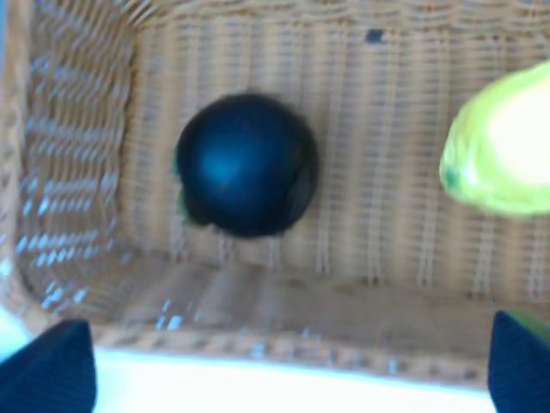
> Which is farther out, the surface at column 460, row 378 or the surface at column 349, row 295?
surface at column 349, row 295
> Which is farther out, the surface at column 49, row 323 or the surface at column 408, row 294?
surface at column 408, row 294
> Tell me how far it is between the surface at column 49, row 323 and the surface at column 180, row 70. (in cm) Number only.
14.5
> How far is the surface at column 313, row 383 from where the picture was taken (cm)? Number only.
27.8
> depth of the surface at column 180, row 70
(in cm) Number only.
27.6
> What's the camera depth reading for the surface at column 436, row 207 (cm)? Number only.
26.9
